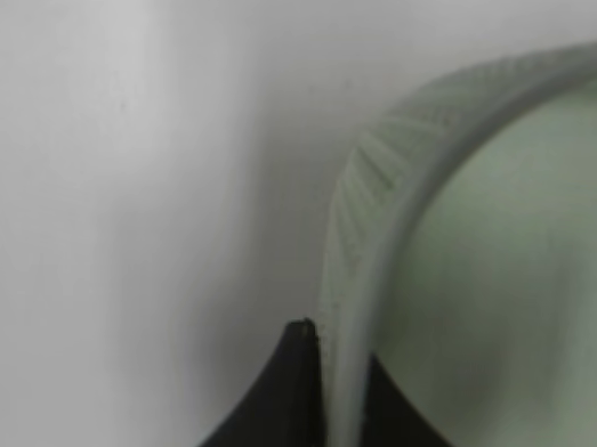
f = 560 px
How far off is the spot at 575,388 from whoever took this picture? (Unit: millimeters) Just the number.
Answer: 180
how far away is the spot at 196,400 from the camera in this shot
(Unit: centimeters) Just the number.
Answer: 22.5
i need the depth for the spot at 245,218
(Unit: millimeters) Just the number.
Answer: 206
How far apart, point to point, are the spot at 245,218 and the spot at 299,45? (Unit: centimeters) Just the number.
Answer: 6.4
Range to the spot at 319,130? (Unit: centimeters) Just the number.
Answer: 20.0
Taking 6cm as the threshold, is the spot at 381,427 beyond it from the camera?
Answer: yes
